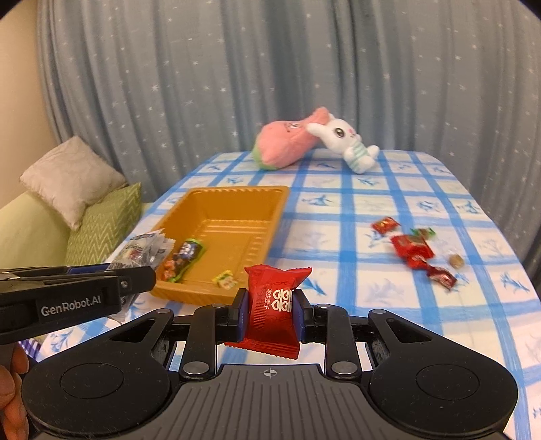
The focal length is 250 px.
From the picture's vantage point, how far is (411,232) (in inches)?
16.12

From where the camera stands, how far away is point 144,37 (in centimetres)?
70.1

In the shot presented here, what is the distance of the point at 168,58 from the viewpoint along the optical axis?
770mm

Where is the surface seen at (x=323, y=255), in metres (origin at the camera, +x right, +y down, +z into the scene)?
(0.085, 0.033, 0.399)

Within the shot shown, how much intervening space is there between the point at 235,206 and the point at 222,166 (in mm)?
344

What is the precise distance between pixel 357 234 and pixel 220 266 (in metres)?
0.24

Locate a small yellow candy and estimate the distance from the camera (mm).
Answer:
(224, 279), 360 mm

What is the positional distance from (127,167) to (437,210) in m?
1.30

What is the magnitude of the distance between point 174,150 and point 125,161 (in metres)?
0.33

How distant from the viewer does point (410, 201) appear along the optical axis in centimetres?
48.6

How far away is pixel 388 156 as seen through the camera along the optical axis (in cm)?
72.7

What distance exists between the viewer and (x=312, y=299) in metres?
0.33

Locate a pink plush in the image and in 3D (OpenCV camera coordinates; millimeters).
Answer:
[287, 144], at (47, -236, 636)

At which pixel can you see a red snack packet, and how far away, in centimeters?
(276, 305), 13.4 centimeters

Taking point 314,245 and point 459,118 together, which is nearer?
point 314,245

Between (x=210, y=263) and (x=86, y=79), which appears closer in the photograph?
(x=210, y=263)

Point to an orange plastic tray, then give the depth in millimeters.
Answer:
(233,203), 501 millimeters

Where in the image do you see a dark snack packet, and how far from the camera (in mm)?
[181, 261], 396 mm

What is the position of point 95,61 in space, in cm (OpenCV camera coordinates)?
(-82.9, -81.6, 76.6)

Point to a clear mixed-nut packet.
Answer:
[142,250]

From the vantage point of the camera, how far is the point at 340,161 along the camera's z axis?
0.72m

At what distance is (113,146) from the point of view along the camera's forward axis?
3.417 ft

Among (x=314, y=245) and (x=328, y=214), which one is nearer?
(x=314, y=245)
